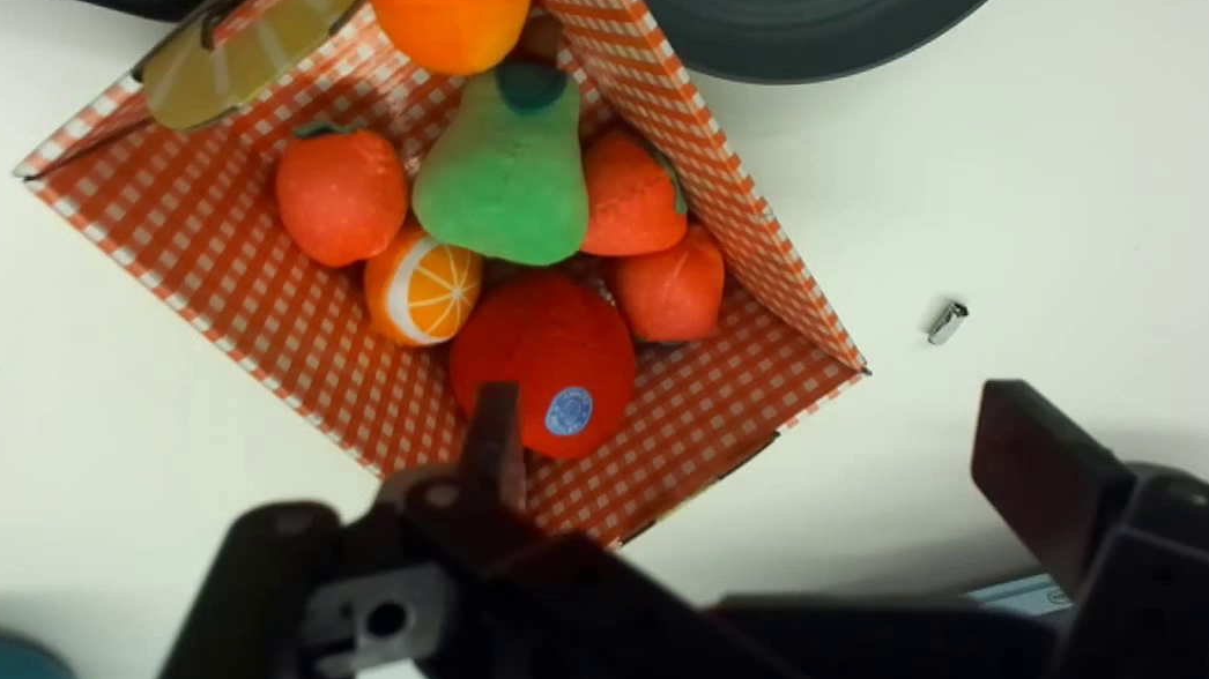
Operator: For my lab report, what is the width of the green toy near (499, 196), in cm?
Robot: 6
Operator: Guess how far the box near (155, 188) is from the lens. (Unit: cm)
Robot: 28
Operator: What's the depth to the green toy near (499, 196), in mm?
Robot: 302
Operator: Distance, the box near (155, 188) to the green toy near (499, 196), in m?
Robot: 0.11
